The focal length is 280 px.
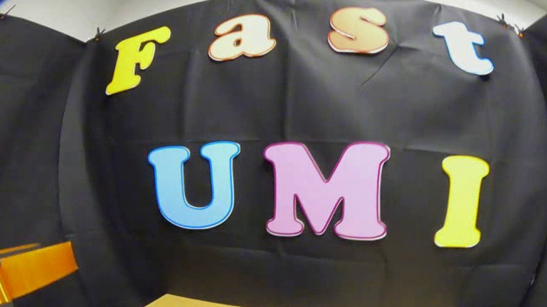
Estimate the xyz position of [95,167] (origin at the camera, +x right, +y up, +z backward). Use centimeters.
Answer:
(-71.8, -1.4, -92.6)

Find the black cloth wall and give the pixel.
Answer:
(302, 272)

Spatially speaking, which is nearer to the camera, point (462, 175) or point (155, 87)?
point (462, 175)

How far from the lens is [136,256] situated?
3.034ft

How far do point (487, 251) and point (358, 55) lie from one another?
82.5 centimetres

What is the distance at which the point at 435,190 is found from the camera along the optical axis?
67.7cm

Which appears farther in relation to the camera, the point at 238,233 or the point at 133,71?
the point at 133,71

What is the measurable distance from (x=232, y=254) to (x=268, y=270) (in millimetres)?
138

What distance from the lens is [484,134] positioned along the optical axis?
0.672 meters

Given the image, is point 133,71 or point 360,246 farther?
point 133,71

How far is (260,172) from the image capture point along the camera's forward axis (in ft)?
2.733

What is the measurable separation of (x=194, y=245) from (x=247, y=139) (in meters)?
0.453

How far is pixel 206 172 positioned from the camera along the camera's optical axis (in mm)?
875

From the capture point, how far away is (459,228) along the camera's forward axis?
0.639 metres

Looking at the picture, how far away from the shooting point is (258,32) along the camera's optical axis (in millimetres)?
919

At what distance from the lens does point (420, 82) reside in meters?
0.755

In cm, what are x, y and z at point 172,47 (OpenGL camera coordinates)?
(-39.9, 50.9, -96.4)

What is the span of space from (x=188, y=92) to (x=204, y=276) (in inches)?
29.69
